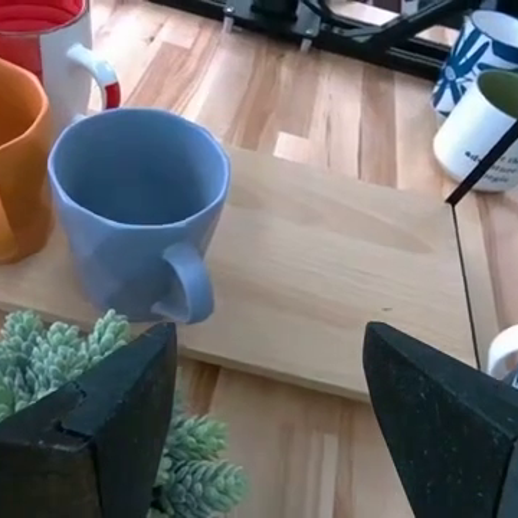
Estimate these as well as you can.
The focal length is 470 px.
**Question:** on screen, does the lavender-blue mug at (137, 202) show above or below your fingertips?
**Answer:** The lavender-blue mug at (137, 202) appears above the fingertips in the photo.

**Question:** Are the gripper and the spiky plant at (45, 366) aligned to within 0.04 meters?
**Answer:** no

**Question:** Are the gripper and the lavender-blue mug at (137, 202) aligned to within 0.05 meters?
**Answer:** no

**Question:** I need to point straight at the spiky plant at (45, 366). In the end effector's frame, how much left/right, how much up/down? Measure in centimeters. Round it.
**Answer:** You'd move 9 centimeters left and 5 centimeters down.

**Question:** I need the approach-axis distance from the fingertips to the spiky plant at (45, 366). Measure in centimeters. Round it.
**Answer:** The spiky plant at (45, 366): 6 centimeters.

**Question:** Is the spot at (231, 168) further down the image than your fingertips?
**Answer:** No.

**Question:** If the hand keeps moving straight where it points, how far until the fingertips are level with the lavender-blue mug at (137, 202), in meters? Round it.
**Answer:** 0.19 meters forward.

